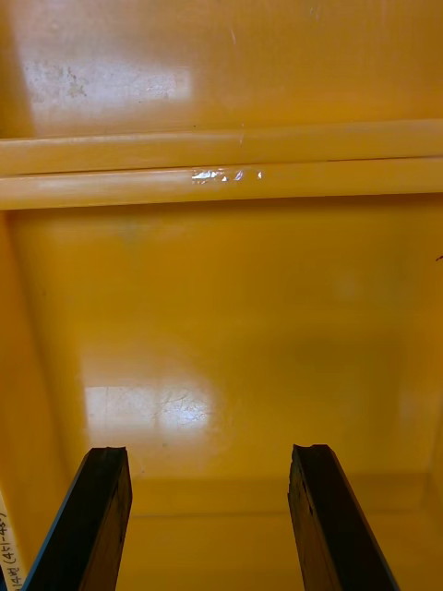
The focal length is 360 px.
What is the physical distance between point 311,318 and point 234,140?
0.456ft

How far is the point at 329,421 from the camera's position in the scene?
277 mm

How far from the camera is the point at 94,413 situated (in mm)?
277

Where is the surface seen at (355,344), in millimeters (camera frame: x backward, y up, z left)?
(-256, -41, -101)

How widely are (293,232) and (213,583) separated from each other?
11.20 inches

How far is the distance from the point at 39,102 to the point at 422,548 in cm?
42.8

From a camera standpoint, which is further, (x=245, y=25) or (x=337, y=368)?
(x=337, y=368)

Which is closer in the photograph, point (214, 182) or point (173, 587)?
point (214, 182)

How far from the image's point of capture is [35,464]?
0.26 meters

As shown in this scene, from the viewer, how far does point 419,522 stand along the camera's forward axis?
0.976 feet

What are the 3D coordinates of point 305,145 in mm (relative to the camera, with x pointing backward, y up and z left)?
(-156, 61, -40)

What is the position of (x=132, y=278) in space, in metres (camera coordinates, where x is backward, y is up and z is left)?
(-0.242, 0.005, 0.053)

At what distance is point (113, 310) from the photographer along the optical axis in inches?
9.83

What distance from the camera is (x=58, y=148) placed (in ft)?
0.52

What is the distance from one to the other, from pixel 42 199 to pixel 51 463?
212 millimetres

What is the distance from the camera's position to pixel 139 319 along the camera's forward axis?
0.826ft

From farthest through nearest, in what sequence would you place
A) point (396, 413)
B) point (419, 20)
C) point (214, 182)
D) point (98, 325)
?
point (396, 413) > point (98, 325) > point (419, 20) > point (214, 182)

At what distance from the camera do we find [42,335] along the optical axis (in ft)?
0.84

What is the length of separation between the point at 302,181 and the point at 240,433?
20.2 cm

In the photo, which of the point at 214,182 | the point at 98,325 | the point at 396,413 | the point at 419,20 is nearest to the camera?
the point at 214,182

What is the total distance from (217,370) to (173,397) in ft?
0.13

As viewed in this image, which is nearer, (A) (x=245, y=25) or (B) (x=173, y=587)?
(A) (x=245, y=25)

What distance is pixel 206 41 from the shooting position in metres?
0.20
